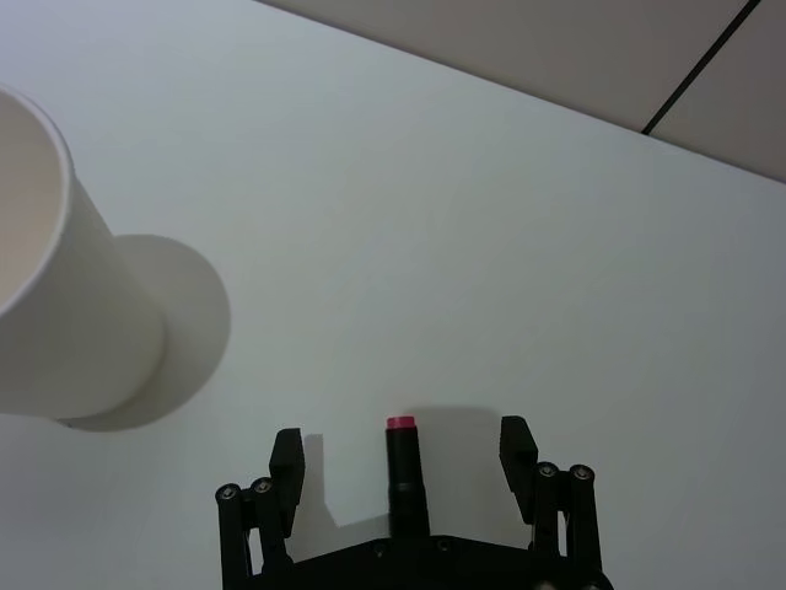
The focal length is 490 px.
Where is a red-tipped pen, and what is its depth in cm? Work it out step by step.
Position in the image: (403, 473)
Endpoints: (388, 478), (421, 476)
Size in pixels = √((421 - 388)² + (478 - 476)²) = 33 px
Actual size ≈ 1.4 cm
Depth = focal length × actual size / size in pixels = 490 × 1.4 / 33 = 20.8 cm
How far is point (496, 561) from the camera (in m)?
0.114
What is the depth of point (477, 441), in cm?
22.5
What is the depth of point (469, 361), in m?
0.238
